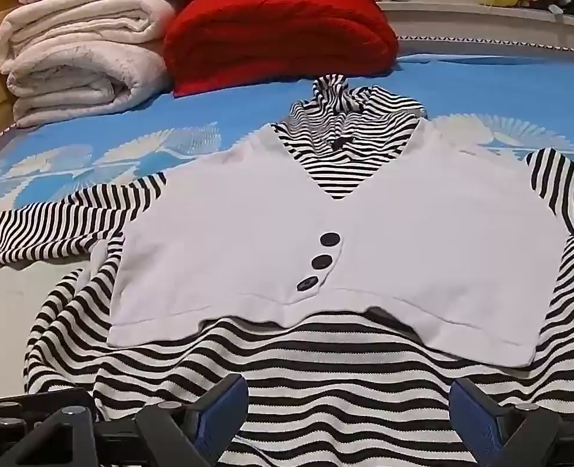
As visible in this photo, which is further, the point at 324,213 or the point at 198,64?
the point at 198,64

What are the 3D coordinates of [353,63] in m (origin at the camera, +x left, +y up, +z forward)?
(-0.147, 0.407, 0.988)

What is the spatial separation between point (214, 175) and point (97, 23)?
0.767 metres

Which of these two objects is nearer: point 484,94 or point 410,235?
point 410,235

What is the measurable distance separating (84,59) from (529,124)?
41.08 inches

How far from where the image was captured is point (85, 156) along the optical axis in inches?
32.41

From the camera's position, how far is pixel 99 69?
39.81 inches

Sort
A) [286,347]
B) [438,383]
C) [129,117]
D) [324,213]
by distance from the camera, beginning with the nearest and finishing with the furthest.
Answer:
[438,383] → [286,347] → [324,213] → [129,117]

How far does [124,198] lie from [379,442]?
47.4 cm

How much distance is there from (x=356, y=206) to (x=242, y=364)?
23.5 centimetres

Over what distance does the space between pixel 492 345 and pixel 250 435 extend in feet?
0.604

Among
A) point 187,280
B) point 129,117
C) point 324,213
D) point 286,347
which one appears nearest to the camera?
point 286,347

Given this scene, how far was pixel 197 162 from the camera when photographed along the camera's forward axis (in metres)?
0.641

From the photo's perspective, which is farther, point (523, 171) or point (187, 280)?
point (523, 171)

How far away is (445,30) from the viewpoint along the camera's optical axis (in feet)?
4.327

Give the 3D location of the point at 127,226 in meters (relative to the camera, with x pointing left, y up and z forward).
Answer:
(0.192, 0.012, 0.506)

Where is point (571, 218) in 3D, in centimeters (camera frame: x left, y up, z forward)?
(-30.7, 2.4, 40.8)

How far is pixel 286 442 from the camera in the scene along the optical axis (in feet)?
0.839

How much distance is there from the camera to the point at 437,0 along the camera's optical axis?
4.230 feet

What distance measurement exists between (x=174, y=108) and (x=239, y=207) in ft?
1.889

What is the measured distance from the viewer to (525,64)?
3.395 feet

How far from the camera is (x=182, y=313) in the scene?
37.3 cm

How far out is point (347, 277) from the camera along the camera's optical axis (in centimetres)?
37.8
